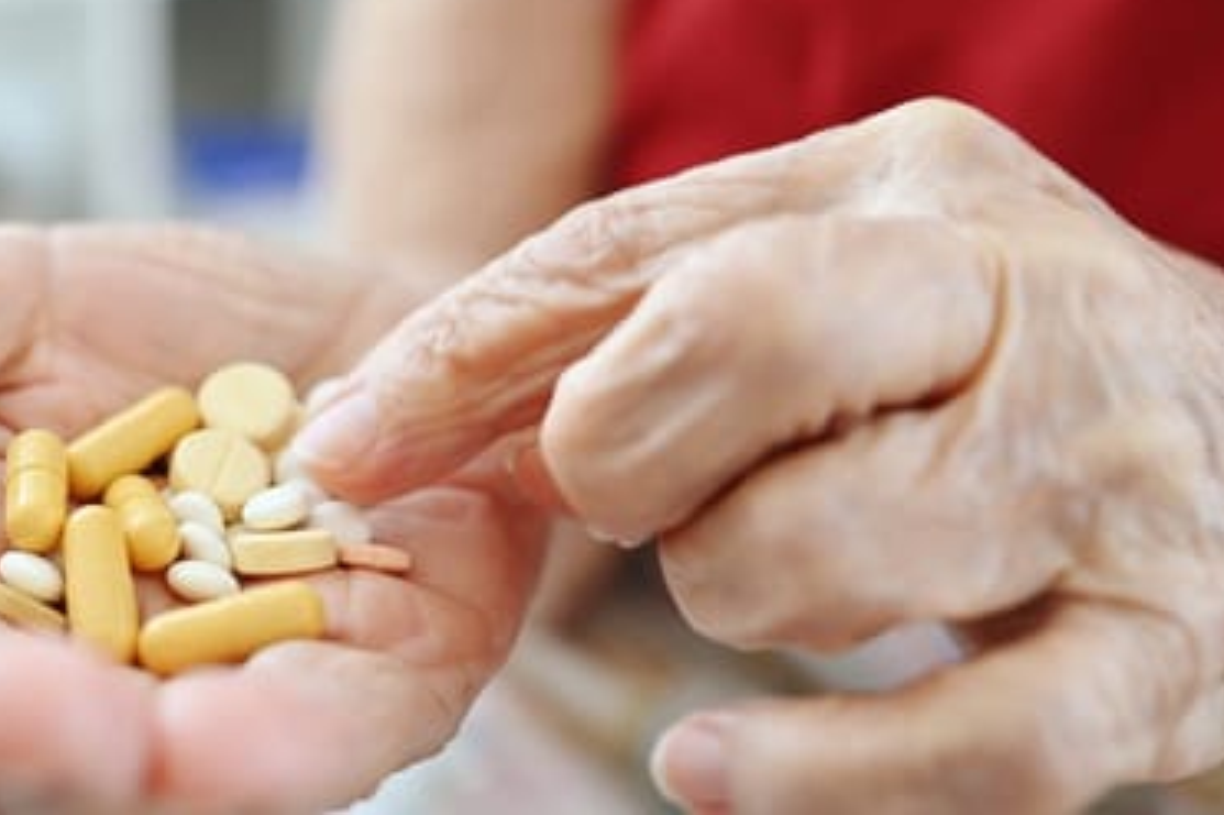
- I'd like the distance from the camera to the yellow capsule at 232,628. Report lengths in centimetres.
- Roughly 34.3 centimeters.
- What's the camera's distance to the surface at 710,70? Report lengths in centimetres.
- Roughly 48.7 centimeters.
- 24 centimeters — is the surface at 727,265 closer than that to the camera? Yes or no?
- No.
- How long would a straight line from the yellow capsule at 232,628 to the surface at 1156,433 be? Report lengths in centimetres.
- Roughly 9.8 centimeters.
